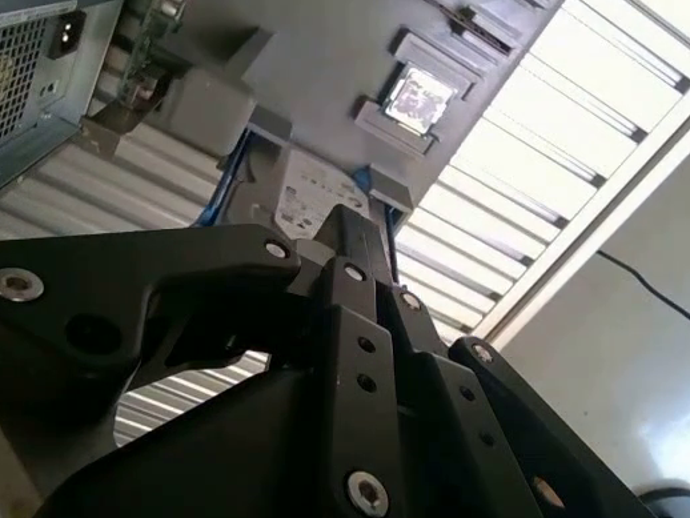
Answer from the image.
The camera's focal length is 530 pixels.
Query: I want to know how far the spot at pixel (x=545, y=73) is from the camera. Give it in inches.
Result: 13.5
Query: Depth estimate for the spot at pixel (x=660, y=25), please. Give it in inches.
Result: 12.9
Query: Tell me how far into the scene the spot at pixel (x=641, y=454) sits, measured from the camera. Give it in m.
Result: 1.644
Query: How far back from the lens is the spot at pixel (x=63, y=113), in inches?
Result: 13.2
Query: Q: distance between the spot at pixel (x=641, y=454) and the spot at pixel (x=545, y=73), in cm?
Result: 168.4
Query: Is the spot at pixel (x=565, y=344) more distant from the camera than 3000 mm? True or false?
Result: false
